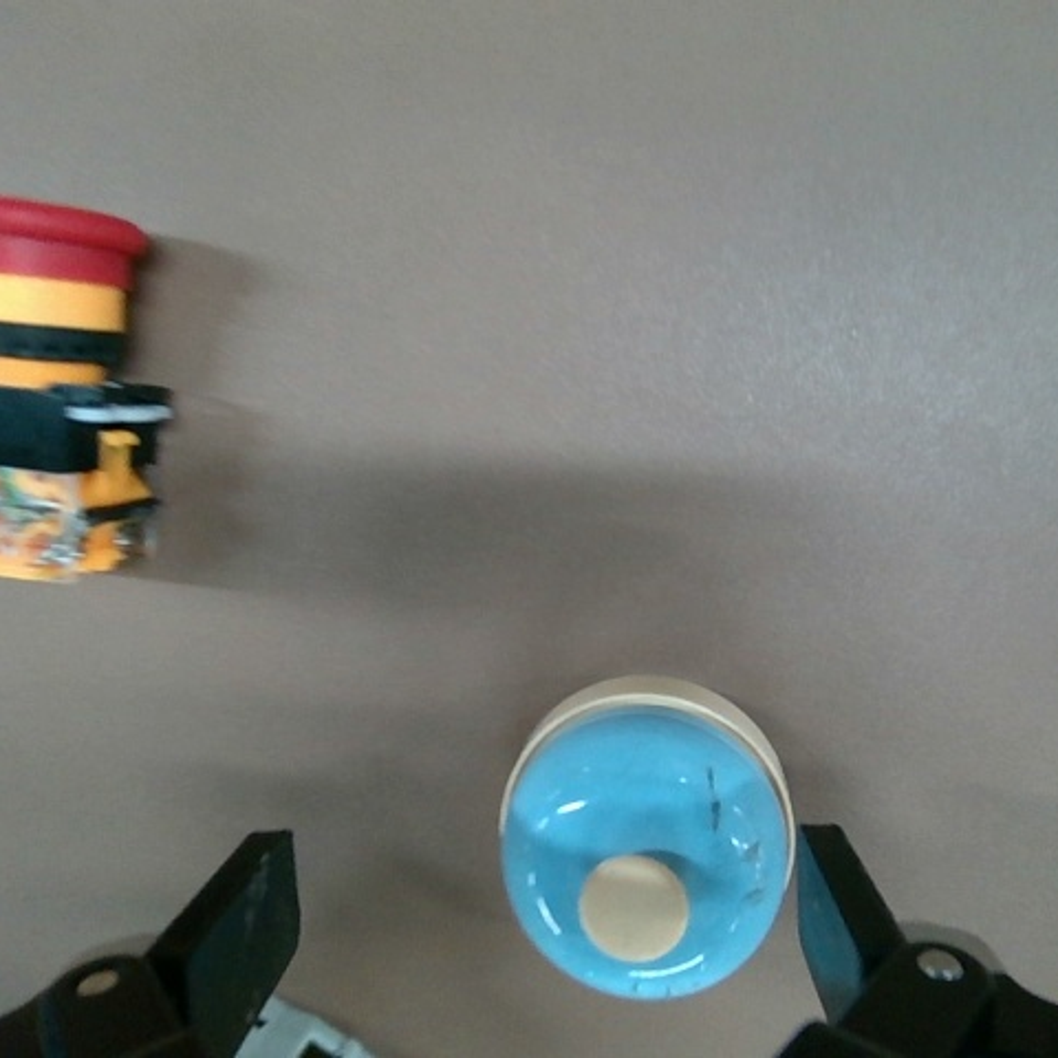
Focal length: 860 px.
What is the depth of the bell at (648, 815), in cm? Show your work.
Actual size: about 6.3 cm
Opposite edges: (648, 677), (648, 999)
Size in pixels = 999 - 677 = 322 px
Depth = focal length * actual size / size in pixels = 860 * 6.3 / 322 = 16.8 cm
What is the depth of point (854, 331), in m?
0.18
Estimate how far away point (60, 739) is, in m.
0.21
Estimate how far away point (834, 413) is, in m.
0.18
